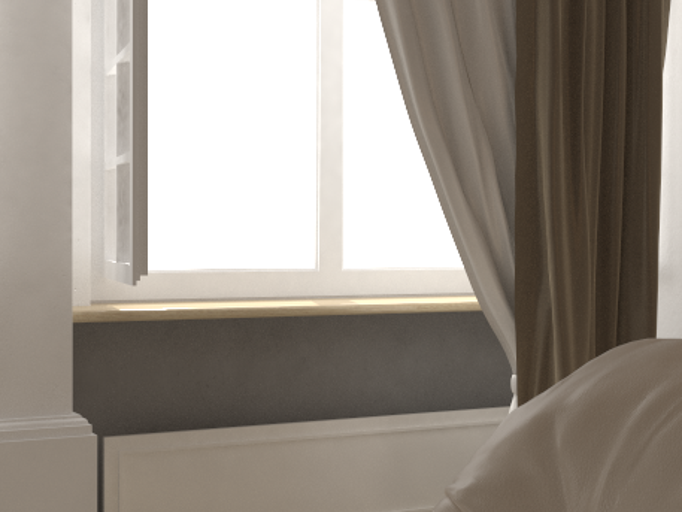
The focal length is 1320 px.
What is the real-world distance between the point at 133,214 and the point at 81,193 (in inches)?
22.6

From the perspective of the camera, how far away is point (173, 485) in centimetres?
384

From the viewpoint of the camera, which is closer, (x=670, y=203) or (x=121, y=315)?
(x=121, y=315)

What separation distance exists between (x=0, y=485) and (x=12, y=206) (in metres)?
0.69

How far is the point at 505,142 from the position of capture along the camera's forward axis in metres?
3.60

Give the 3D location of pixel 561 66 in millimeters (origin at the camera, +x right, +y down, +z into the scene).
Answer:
(604, -519, 3583)

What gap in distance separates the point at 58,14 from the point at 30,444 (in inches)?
42.4

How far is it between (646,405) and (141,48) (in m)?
2.32

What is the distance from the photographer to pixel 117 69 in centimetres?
362

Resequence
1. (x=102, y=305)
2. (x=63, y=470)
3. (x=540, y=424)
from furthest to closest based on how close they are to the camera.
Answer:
1. (x=102, y=305)
2. (x=63, y=470)
3. (x=540, y=424)

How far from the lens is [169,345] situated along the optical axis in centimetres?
395

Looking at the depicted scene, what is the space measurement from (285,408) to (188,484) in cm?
41

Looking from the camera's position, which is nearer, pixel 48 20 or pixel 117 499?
pixel 48 20

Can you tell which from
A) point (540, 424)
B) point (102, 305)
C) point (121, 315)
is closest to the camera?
point (540, 424)

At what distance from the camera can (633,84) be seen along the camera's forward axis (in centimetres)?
370

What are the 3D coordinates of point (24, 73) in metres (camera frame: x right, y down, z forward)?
(-0.78, -0.45, 3.39)

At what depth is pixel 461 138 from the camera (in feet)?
11.6

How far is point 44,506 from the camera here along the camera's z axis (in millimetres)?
3380

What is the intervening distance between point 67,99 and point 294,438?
1224 millimetres

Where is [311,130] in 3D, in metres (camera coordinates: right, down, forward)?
(-0.09, -0.40, 4.30)

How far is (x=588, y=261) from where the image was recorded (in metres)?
3.57

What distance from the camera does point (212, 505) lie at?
3.90m

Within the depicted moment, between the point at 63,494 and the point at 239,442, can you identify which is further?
the point at 239,442
